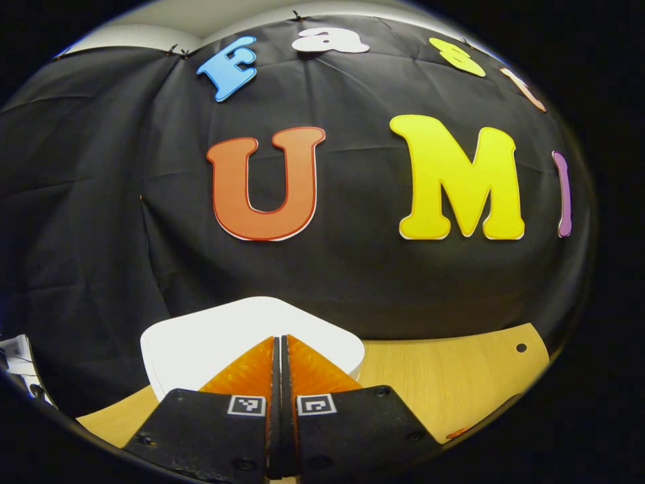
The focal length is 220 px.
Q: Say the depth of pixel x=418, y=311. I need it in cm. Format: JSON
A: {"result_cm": 44.5}
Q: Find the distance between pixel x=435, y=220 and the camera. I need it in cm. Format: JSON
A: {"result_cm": 38.2}
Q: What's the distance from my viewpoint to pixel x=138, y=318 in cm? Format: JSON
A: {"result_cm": 46.3}
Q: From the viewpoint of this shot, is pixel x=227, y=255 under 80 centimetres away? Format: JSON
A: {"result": true}
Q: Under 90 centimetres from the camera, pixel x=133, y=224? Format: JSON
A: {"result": true}
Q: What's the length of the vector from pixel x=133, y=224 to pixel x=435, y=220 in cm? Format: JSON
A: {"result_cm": 79.4}
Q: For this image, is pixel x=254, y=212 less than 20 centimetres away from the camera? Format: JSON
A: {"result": false}
